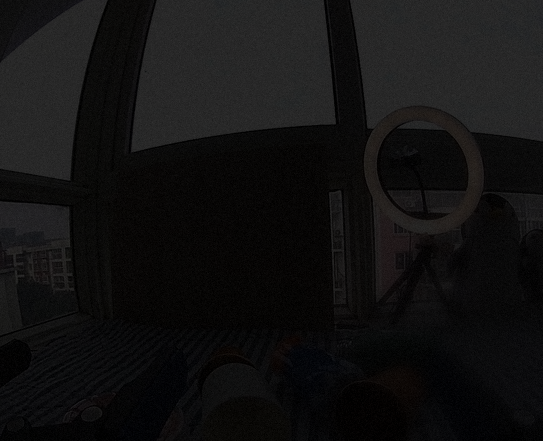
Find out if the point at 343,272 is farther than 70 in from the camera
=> no
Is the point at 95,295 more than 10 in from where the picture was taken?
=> yes
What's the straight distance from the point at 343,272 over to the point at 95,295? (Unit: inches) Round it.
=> 27
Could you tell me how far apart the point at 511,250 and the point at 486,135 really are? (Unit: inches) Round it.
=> 12
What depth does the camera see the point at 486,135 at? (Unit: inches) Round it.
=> 26
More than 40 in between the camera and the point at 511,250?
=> no
